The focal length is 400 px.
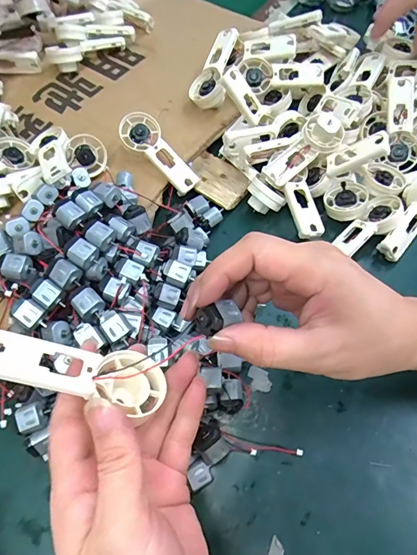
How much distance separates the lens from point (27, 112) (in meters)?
0.455

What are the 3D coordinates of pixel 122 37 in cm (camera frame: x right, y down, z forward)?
(-10.3, -28.6, 48.0)

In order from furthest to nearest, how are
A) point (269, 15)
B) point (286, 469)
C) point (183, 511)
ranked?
point (269, 15) > point (286, 469) > point (183, 511)

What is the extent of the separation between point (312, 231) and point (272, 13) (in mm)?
372

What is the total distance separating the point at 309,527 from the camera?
28.4 centimetres

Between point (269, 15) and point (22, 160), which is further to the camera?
point (269, 15)

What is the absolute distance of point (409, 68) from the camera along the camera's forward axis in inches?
17.03

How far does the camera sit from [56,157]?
363 mm

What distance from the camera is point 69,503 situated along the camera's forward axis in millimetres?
184

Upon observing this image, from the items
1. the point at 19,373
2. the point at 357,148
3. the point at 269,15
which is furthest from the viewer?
the point at 269,15

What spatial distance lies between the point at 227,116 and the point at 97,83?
161 millimetres

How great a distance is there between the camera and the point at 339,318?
207mm

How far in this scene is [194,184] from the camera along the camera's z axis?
398mm

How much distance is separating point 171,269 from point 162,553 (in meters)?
0.198

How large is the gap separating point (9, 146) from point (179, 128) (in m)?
0.174

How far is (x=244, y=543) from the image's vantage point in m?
0.282

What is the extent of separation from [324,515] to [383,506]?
0.043 metres

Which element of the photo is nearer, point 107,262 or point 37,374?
point 37,374

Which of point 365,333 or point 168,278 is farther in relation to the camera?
point 168,278

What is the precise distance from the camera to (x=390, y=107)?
404mm

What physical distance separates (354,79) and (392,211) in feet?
0.527

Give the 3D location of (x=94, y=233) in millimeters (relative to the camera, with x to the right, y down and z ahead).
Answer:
(-89, -34, 313)

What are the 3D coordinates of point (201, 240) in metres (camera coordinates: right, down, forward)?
(-0.006, -0.033, 0.361)
